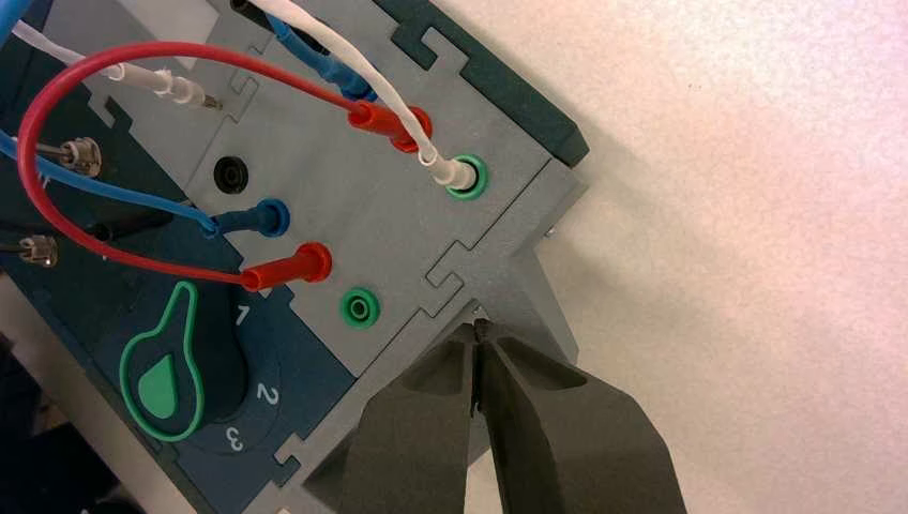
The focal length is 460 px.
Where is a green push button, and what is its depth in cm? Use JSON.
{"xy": [159, 379], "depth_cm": 17.7}
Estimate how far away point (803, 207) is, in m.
0.19
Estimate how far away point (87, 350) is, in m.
0.22
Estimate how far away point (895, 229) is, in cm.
18.4
